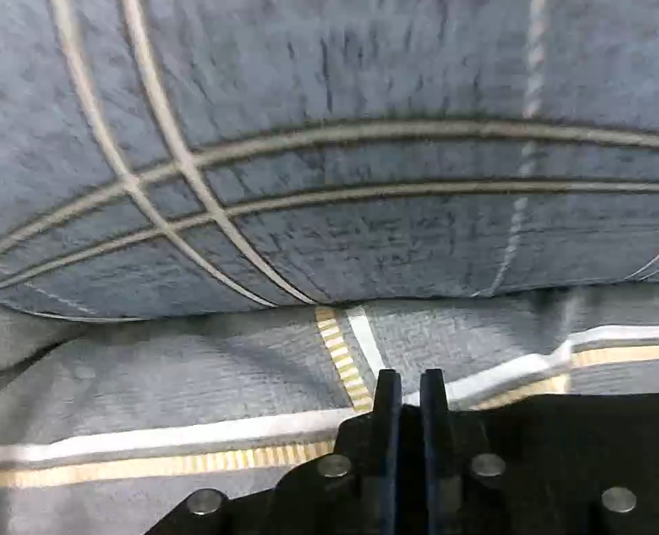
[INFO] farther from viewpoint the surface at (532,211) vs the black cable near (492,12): Not found.
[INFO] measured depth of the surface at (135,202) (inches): 3.9
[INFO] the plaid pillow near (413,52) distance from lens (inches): 2.8
